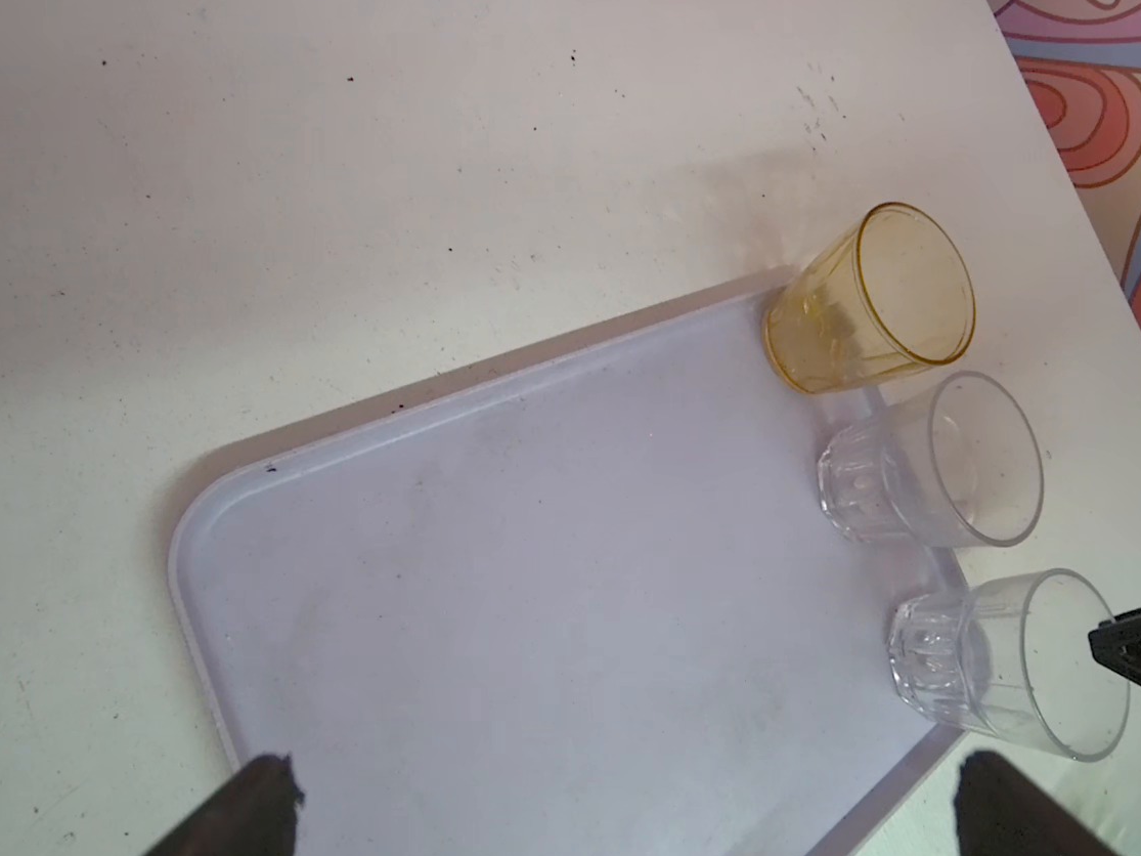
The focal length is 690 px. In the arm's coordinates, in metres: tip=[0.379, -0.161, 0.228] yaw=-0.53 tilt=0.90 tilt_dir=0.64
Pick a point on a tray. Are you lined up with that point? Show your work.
Tray: at (534, 603)
Going straight down, the gripper lands at: (381, 714)
Error right in the picture: about 0.061 m
Error up in the picture: about 0.042 m
Picture right, in the arm's axes = (cos(yaw), sin(yaw)) = (cos(-0.53), sin(-0.53)) = (0.863, -0.506)
Picture up, in the arm's axes = (-sin(yaw), cos(yaw)) = (0.506, 0.863)
Move = error right * picture right + error up * picture up = 0.061 * (0.863, -0.506) + 0.042 * (0.506, 0.863) = (0.074, 0.005) m
Target = tip + move = (0.379, -0.161) + (0.074, 0.005) = (0.453, -0.156) m
Distance to move = sqrt(0.074^2 + 0.005^2) = 0.074 m
Lined up (within 0.02 m)? 0.074 >= 0.02, so no
